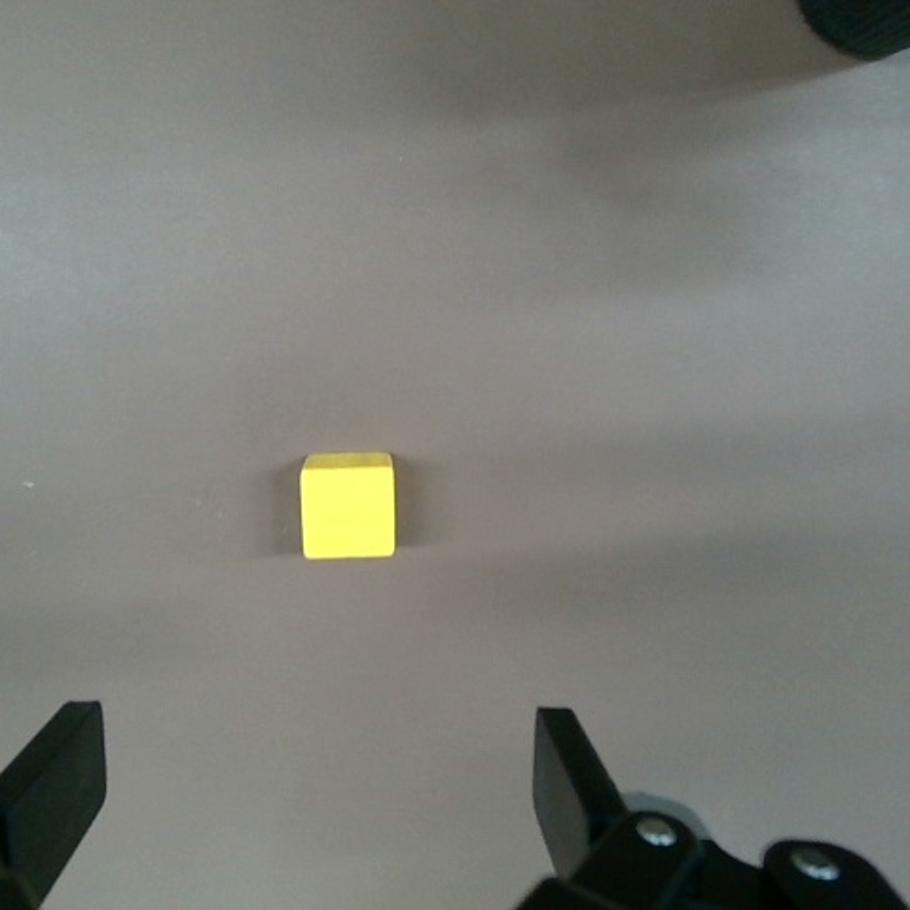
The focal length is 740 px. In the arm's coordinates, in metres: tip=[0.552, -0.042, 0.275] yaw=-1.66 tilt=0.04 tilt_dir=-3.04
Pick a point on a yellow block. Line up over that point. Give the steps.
Yellow block: pixel (345, 488)
Going straight down, the gripper lands at: (346, 503)
Offset right in the picture: about 0.000 m
Offset up in the picture: about 0.009 m
Picture right, in the arm's axes = (cos(yaw), sin(yaw)) = (cos(-1.66), sin(-1.66)) = (-0.089, -0.996)
Picture up, in the arm's axes = (-sin(yaw), cos(yaw)) = (0.996, -0.089)
Move = offset right * picture right + offset up * picture up = 0.000 * (-0.089, -0.996) + 0.009 * (0.996, -0.089) = (0.009, -0.001) m
Goal = tip + move = (0.552, -0.042) + (0.009, -0.001) = (0.561, -0.043) m
Distance to move = sqrt(0.009^2 + (-0.001)^2) = 0.009 m
Lined up before moving (within 0.02 m)? 0.009 < 0.02, so yes
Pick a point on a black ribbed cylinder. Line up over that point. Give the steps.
Black ribbed cylinder: pixel (869, 29)
Going straight down, the gripper lands at: (346, 503)
Offset right in the picture: about 0.266 m
Offset up in the picture: about 0.238 m
Picture right, in the arm's axes = (cos(yaw), sin(yaw)) = (cos(-1.66), sin(-1.66)) = (-0.089, -0.996)
Picture up, in the arm's axes = (-sin(yaw), cos(yaw)) = (0.996, -0.089)
Move = offset right * picture right + offset up * picture up = 0.266 * (-0.089, -0.996) + 0.238 * (0.996, -0.089) = (0.213, -0.286) m
Goal = tip + move = (0.552, -0.042) + (0.213, -0.286) = (0.765, -0.328) m
Distance to move = sqrt(0.213^2 + (-0.286)^2) = 0.357 m
Lined up before moving (within 0.02 m)? 0.357 >= 0.02, so no
